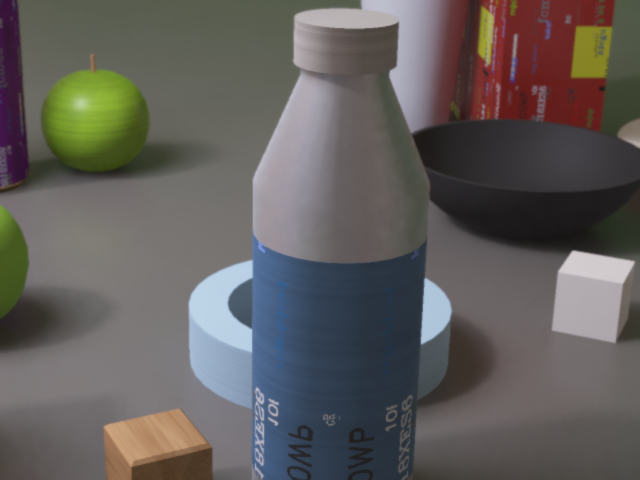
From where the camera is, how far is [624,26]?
119.4 centimetres

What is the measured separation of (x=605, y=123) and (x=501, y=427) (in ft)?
1.485

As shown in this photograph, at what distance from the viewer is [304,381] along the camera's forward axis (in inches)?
14.06

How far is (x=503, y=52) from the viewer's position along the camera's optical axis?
0.717m

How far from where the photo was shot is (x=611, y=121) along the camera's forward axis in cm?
85.7

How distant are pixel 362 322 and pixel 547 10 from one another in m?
0.413

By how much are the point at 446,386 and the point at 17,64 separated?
32.8 centimetres

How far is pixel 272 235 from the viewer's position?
34.8cm

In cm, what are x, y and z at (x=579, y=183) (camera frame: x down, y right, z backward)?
(-3.2, 14.8, -68.2)

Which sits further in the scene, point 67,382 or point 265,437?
point 67,382

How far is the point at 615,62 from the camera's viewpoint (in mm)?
1039

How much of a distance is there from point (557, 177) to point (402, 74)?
13.7 cm

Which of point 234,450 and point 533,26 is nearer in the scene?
point 234,450

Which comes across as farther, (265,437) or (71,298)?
(71,298)

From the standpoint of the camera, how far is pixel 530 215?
0.596m

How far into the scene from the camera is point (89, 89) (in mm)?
690

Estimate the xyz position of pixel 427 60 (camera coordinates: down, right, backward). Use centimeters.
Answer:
(-11.5, 6.9, -77.0)
